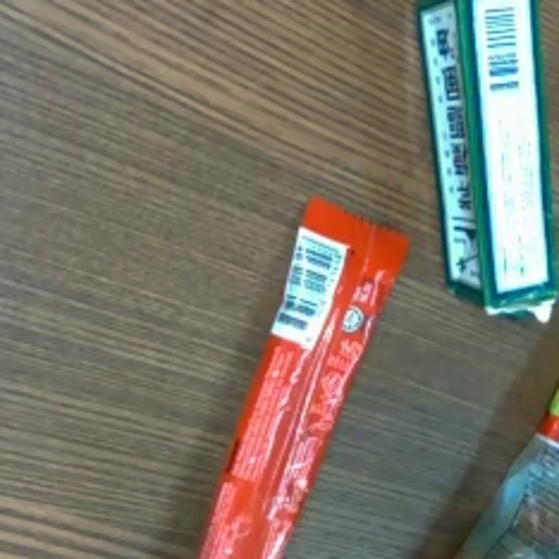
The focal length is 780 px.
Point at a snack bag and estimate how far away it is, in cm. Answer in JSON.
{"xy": [349, 252], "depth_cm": 23.8}
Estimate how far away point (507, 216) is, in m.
0.224
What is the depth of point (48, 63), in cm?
20.3
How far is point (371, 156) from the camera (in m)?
0.240
